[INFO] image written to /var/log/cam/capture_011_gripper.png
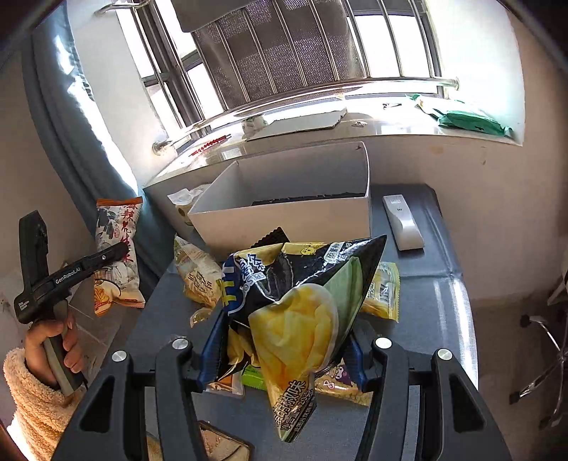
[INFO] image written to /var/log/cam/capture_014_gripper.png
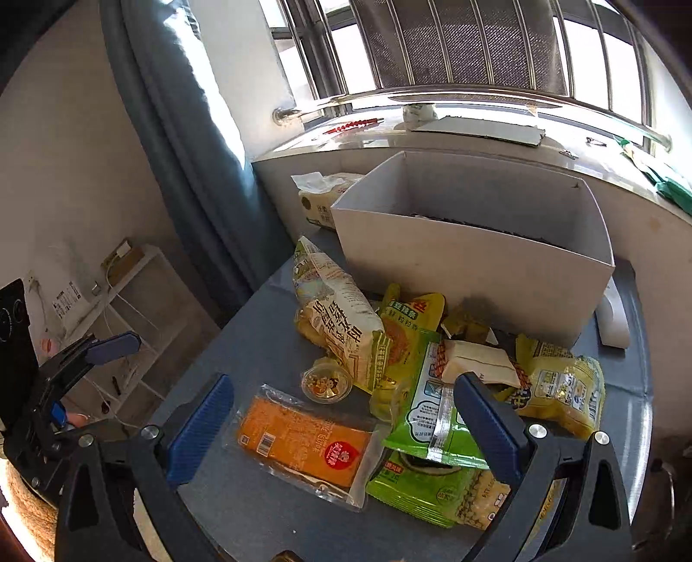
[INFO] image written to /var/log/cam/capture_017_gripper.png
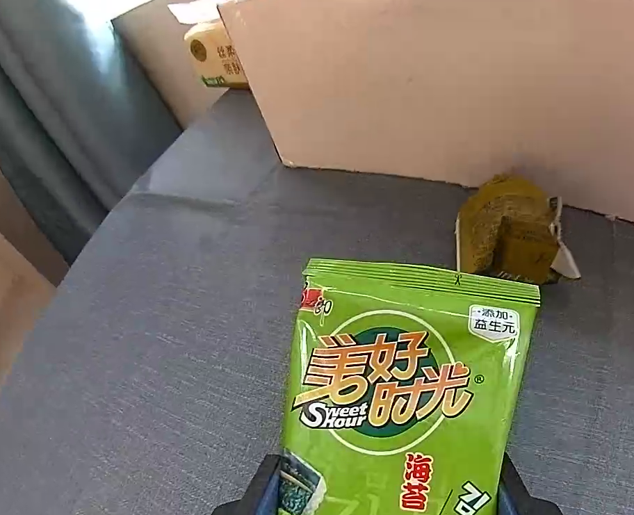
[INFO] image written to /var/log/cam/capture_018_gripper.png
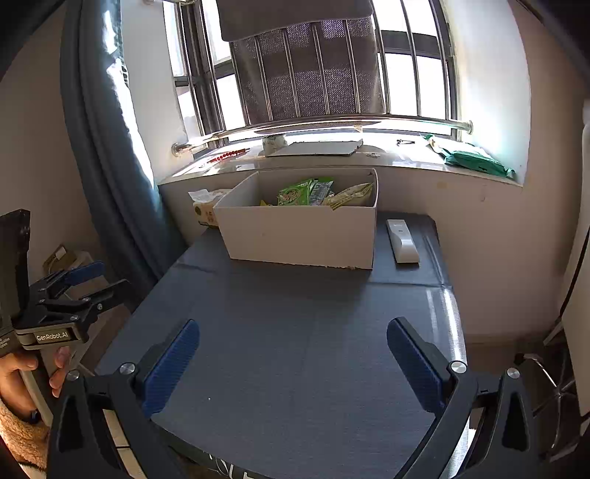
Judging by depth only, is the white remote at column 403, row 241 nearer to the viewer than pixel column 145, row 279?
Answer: Yes
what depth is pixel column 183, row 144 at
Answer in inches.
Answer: 32.7 inches
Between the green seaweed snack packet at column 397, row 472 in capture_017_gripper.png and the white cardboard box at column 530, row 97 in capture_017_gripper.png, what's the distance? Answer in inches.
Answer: 6.8 inches
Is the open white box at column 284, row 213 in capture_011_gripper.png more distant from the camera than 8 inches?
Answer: Yes
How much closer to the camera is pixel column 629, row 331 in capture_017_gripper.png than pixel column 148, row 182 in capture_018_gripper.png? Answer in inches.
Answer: 18.7 inches
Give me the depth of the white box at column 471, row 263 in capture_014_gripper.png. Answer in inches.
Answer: 8.6 inches
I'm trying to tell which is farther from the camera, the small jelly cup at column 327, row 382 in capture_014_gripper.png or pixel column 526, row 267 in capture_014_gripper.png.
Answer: The small jelly cup at column 327, row 382 in capture_014_gripper.png
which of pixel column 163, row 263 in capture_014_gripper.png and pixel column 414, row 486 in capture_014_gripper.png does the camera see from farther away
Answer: Pixel column 163, row 263 in capture_014_gripper.png
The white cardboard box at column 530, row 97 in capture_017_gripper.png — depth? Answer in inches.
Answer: 6.9 inches
